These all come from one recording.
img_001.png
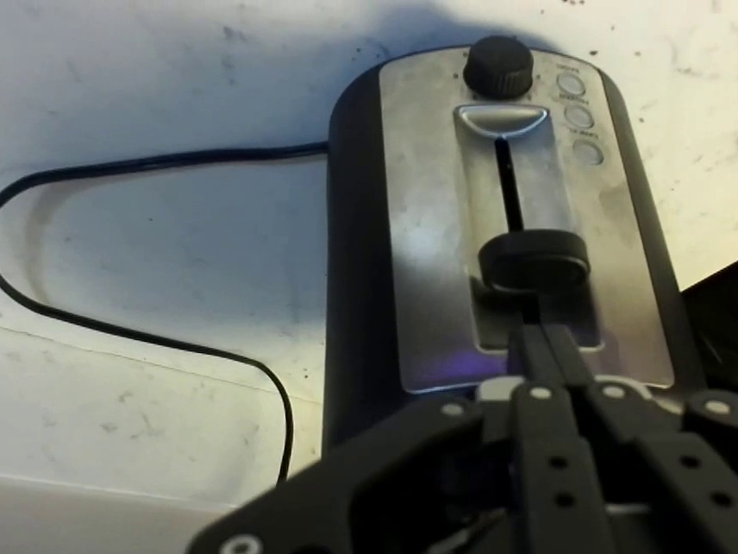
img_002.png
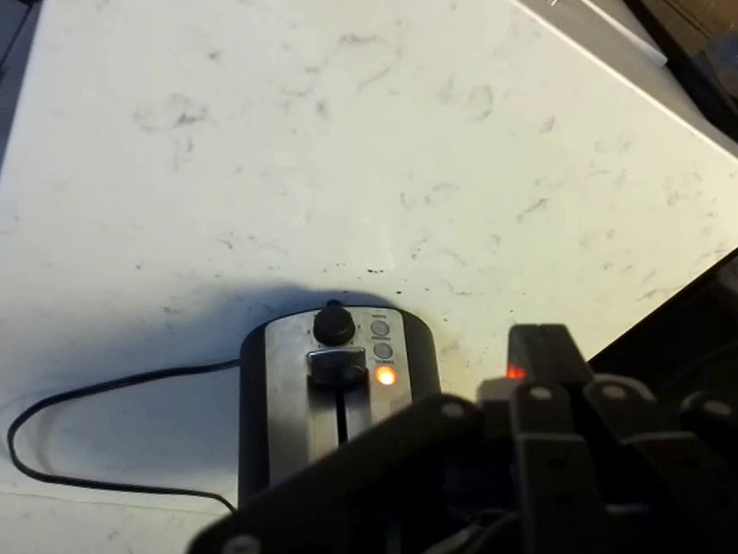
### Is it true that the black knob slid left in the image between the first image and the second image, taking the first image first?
Yes.

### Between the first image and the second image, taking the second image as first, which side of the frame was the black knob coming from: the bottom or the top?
The bottom.

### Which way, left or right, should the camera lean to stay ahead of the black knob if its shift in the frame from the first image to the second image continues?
Left.

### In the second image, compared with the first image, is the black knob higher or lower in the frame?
Lower.

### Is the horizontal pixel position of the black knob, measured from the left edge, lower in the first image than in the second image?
No.

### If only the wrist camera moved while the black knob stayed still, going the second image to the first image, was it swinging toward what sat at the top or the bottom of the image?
The bottom.

